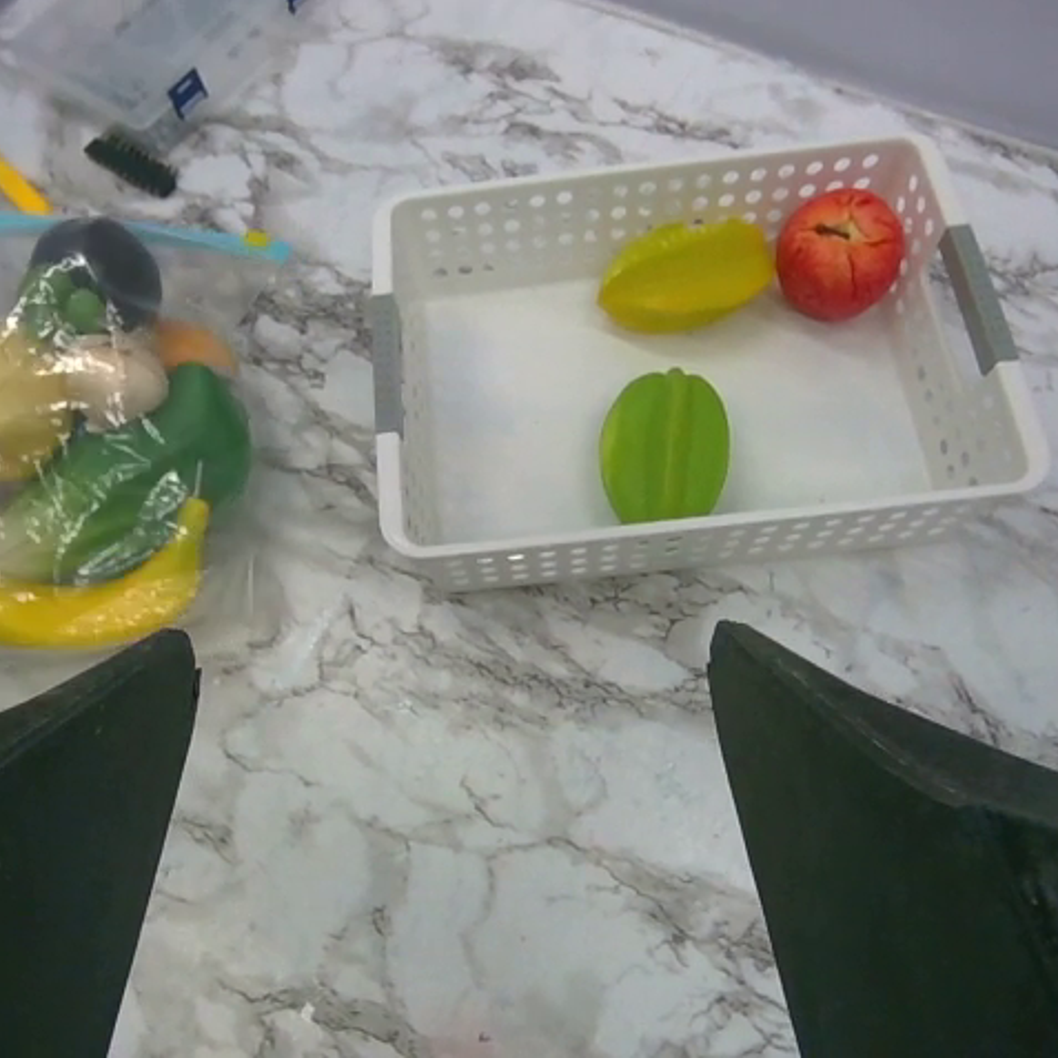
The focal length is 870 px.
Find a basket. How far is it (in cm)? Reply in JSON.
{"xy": [702, 546], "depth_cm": 41.7}
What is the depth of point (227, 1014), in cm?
40.0
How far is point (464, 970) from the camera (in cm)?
39.8
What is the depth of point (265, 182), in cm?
58.8
